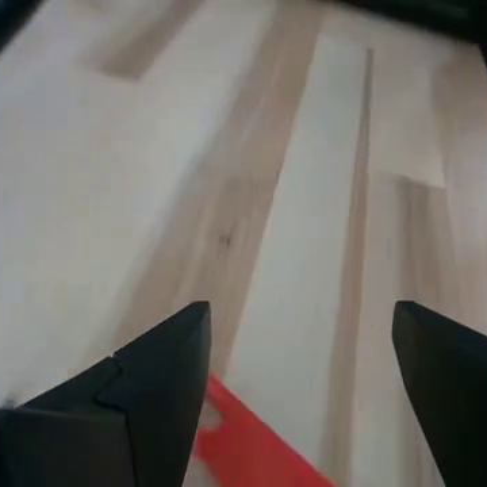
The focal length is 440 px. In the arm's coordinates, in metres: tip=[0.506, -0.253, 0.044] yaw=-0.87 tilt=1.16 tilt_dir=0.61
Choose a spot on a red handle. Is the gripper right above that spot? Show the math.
Red handle: pixel (241, 440)
Spot straight below the gripper: (274, 397)
Error right in the image ≈ -0.010 m
Error up in the image ≈ -0.015 m
Image right, in the arm's axes = (cos(yaw), sin(yaw)) = (cos(-0.87), sin(-0.87)) = (0.645, -0.764)
Image up, in the arm's axes = (-sin(yaw), cos(yaw)) = (0.764, 0.645)
Move = error right × image right + error up × image up = -0.010 × (0.645, -0.764) + (-0.015) × (0.764, 0.645) = (-0.018, -0.002) m
Target = tip + move = (0.506, -0.253) + (-0.018, -0.002) = (0.488, -0.255) m
Distance to move = √((-0.018)² + (-0.002)²) = 0.018 m
Lined up (within 0.02 m)? 0.018 < 0.02, so yes
